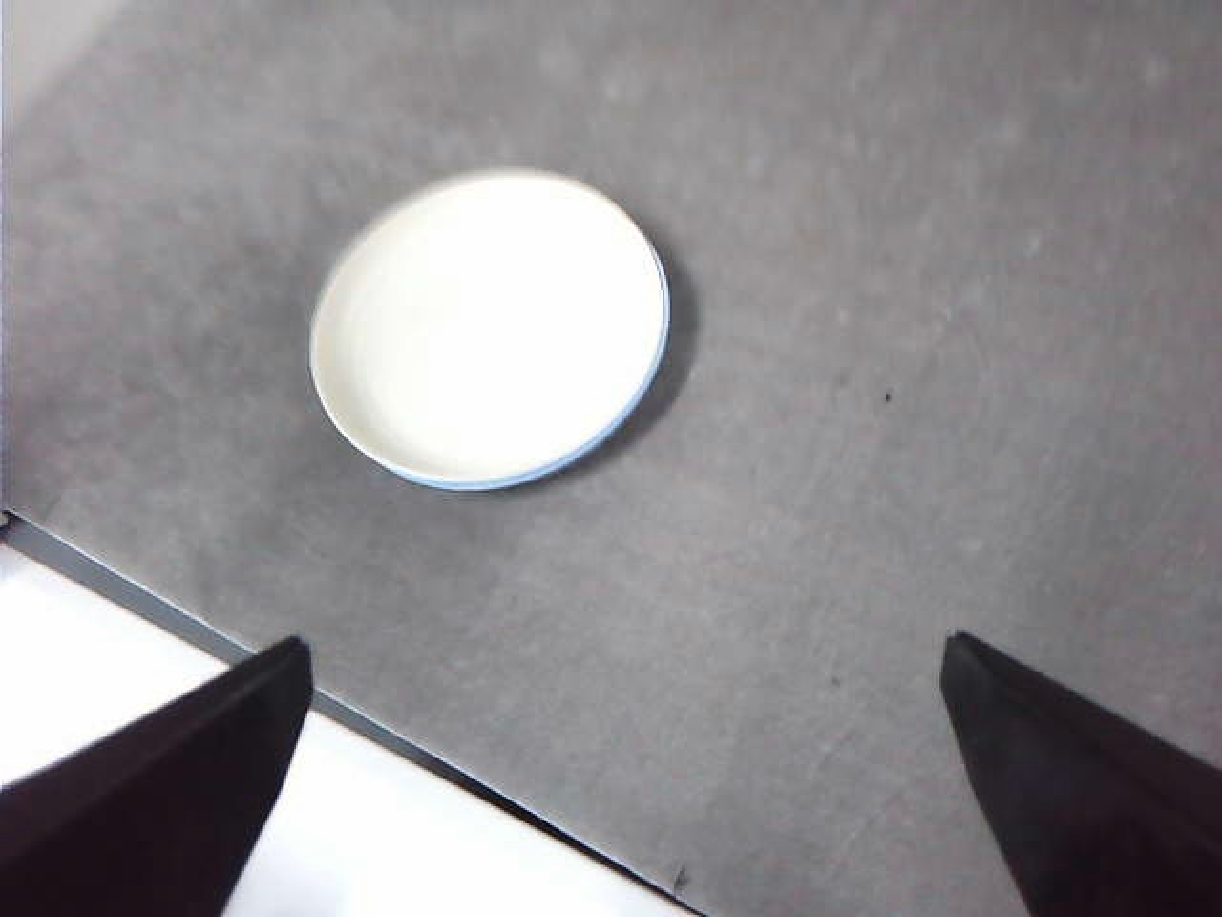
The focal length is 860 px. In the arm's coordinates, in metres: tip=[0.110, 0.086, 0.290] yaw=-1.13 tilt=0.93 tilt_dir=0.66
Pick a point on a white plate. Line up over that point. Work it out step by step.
White plate: pixel (489, 333)
Spot straight below the gripper: (812, 860)
Offset right in the image: about -0.156 m
Offset up in the image: about 0.284 m
Image right, in the arm's axes = (cos(yaw), sin(yaw)) = (cos(-1.13), sin(-1.13)) = (0.427, -0.904)
Image up, in the arm's axes = (-sin(yaw), cos(yaw)) = (0.904, 0.427)
Move = offset right * image right + offset up * image up = -0.156 * (0.427, -0.904) + 0.284 * (0.904, 0.427) = (0.190, 0.262) m
New position = tip + move = (0.110, 0.086) + (0.190, 0.262) = (0.300, 0.348) m
Length of the move = sqrt(0.190^2 + 0.262^2) = 0.324 m
Lined up to begin with (within 0.02 m)? 0.324 >= 0.02, so no
